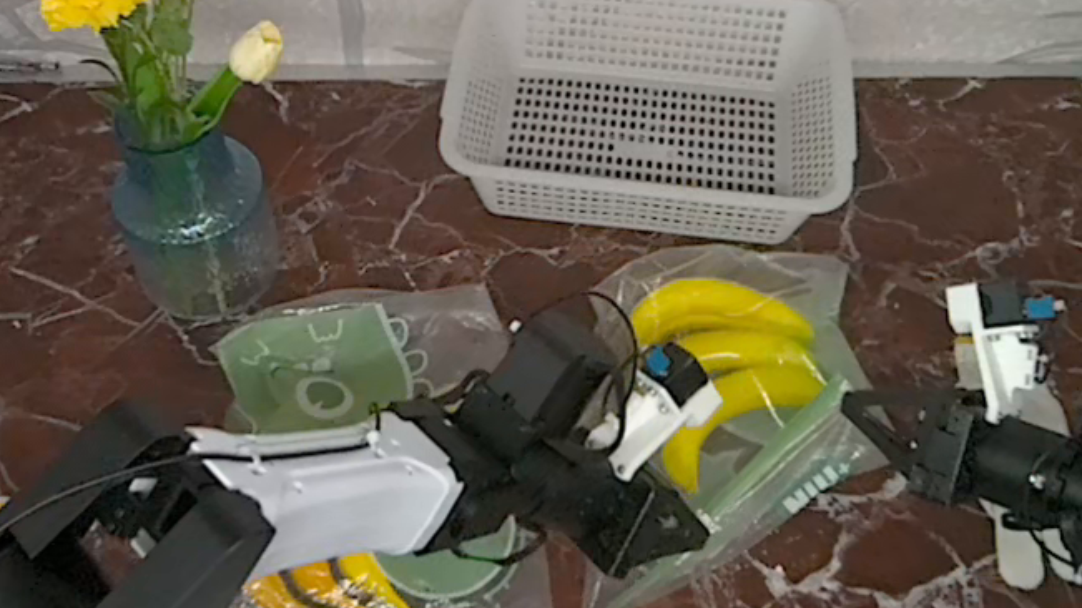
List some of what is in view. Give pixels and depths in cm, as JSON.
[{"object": "white plastic basket", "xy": [657, 118], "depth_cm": 119.2}, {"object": "blue glass vase", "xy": [193, 218], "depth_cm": 96.6}, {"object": "artificial flower bouquet", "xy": [157, 97], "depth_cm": 94.8}]
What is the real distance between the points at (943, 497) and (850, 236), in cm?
38.1
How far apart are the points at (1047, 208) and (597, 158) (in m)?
0.417
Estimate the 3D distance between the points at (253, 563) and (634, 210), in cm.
61.2
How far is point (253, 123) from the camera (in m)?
1.202
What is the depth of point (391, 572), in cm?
88.0
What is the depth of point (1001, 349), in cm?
78.9
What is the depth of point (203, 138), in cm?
92.9
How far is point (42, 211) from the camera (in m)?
1.128
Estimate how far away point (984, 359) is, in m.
0.784
